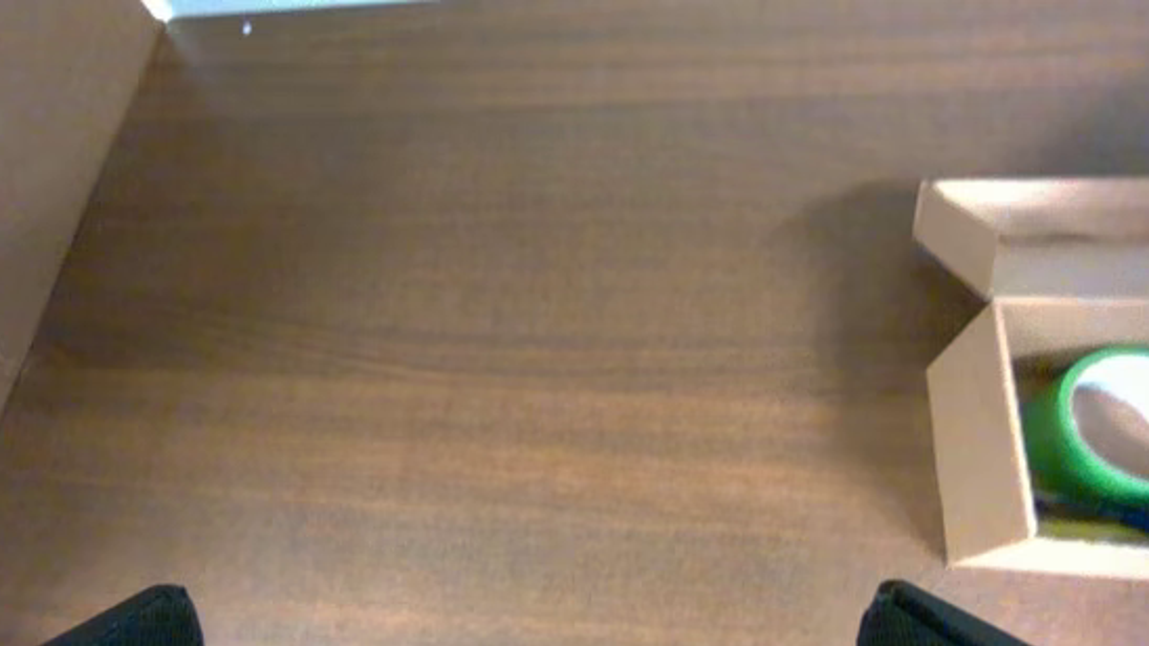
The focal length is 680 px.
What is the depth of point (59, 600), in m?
0.500
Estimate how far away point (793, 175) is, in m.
0.546
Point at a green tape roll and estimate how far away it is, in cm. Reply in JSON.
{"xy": [1116, 422], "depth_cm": 43.6}
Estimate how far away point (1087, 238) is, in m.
0.474
